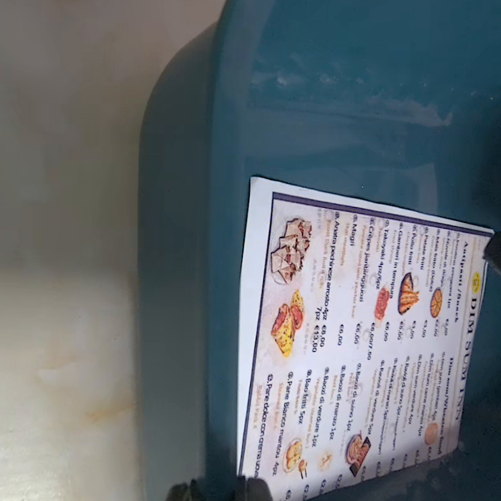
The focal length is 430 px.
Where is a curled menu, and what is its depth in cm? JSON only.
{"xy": [361, 279], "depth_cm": 20.5}
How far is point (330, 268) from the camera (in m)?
0.193
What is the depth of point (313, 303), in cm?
18.9
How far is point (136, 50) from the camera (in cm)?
13.5
